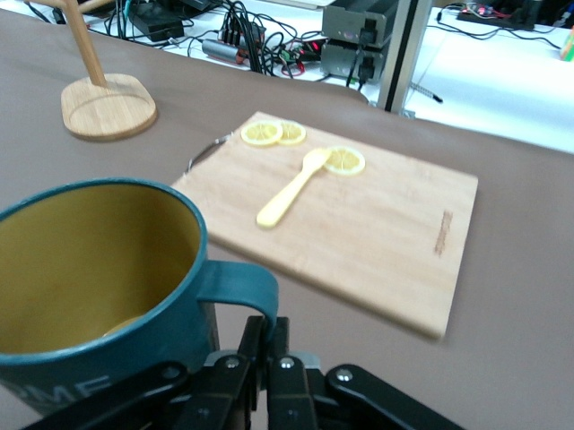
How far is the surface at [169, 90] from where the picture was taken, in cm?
The camera is separated from the surface at [169, 90] by 62.2 cm.
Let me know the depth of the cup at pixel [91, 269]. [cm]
The cup at pixel [91, 269] is at a depth of 15.6 cm.
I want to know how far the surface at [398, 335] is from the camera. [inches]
The depth of the surface at [398, 335] is 12.2 in.
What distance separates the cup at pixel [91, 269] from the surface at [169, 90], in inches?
The cup at pixel [91, 269] and the surface at [169, 90] are 21.5 in apart.
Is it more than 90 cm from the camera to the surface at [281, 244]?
nope
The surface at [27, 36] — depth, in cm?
The surface at [27, 36] has a depth from the camera of 78.9 cm.
